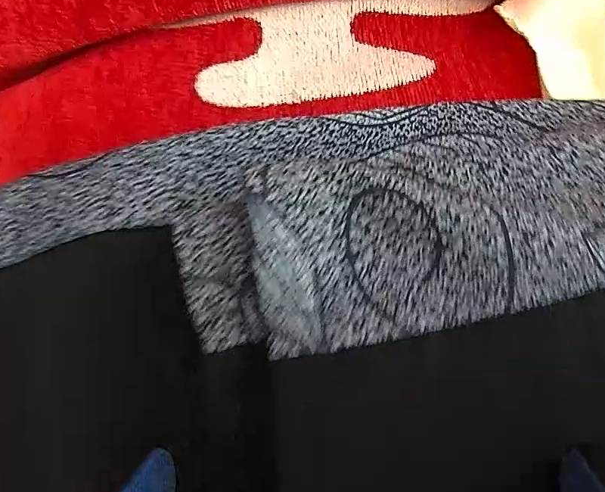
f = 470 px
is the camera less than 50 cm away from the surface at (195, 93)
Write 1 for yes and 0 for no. 1
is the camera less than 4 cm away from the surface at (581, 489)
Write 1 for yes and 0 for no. 0
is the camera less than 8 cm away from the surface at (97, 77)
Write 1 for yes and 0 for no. 0
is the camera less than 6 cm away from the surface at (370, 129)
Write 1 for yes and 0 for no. 0
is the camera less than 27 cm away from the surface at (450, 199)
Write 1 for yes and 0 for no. 1
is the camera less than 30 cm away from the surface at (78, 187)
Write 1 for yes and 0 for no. 1
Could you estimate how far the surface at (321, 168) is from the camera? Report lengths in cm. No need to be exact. 13 cm
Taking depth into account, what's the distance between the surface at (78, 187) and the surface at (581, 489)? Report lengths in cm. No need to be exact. 18 cm
